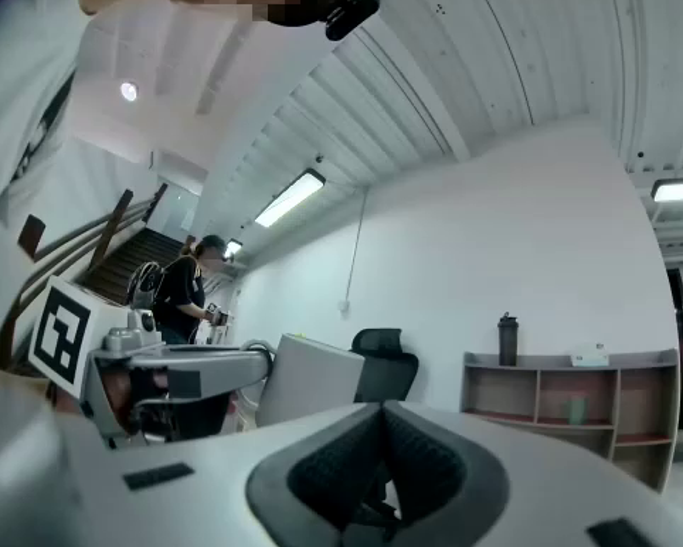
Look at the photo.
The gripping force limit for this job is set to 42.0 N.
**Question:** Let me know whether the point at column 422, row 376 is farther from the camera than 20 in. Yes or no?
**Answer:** Yes.

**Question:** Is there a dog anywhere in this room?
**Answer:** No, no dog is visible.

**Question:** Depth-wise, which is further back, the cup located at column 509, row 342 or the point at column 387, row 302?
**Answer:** The point at column 387, row 302.

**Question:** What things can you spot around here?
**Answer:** A person, stairs, a marker cube, grey equipment, a black chair, a shelf, a dark bottle and ceiling lights.

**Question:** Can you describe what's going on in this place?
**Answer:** This is a wide, distorted view of a white indoor workspace with a ribbed ceiling and bright light fixtures. A person in dark clothes and a cap stands on the left near a staircase, looking down toward their hands. Grey equipment and a cube with a black-and-white marker are nearby, and a low shelf stands against the wall on the right.

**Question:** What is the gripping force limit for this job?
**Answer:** 42.0 N

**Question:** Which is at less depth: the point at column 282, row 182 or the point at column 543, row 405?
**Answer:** The point at column 543, row 405.

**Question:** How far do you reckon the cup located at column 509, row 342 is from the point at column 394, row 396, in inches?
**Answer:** 24.2 in.

